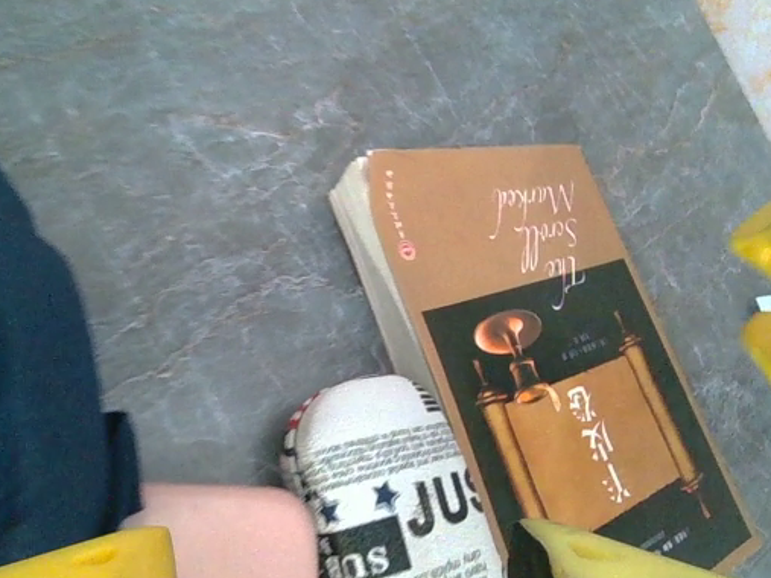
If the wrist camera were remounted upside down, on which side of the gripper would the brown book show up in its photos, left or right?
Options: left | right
left
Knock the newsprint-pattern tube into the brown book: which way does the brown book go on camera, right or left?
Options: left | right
right
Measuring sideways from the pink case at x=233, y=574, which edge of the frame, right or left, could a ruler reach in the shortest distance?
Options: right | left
left
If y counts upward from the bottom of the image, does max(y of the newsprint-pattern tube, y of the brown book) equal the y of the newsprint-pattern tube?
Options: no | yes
no
